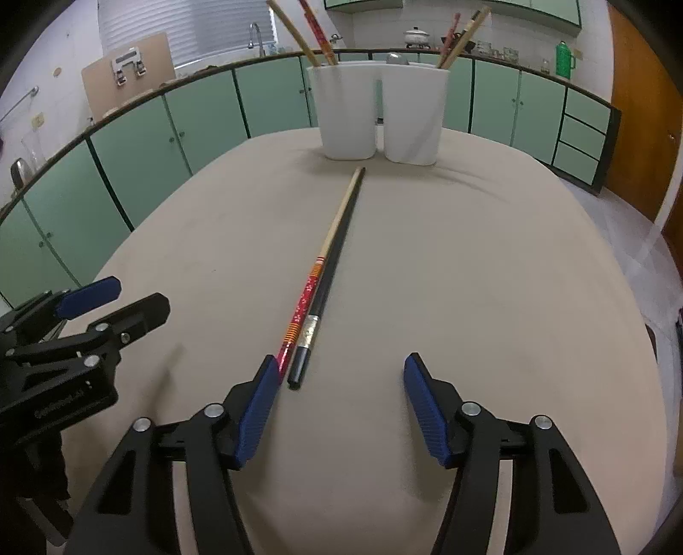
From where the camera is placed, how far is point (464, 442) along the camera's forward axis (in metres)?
0.062

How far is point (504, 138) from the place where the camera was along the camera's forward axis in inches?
57.72

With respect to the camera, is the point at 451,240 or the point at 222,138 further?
the point at 222,138

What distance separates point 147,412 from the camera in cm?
11.0

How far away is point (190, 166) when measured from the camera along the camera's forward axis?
1.131 meters

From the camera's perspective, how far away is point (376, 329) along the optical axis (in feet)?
0.446

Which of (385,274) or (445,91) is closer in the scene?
(385,274)

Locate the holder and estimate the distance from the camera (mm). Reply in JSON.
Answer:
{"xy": [376, 115], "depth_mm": 239}

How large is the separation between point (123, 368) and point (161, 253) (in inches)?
4.79

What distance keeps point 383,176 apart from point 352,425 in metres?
0.231

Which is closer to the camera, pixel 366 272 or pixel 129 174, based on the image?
pixel 366 272

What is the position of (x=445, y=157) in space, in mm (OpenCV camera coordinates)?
(129, -165, 277)

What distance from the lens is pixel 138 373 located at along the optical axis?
0.417 ft

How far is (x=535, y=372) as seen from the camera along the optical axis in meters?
0.106

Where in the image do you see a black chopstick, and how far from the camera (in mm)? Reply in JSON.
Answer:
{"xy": [331, 267], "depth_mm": 165}

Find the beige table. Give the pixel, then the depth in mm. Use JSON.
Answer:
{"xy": [491, 265], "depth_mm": 157}

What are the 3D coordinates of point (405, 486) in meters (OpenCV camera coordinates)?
(0.026, 0.080, 0.084)

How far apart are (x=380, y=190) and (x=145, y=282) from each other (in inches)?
9.03

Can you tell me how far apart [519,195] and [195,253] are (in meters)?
0.319

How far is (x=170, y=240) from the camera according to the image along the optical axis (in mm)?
222
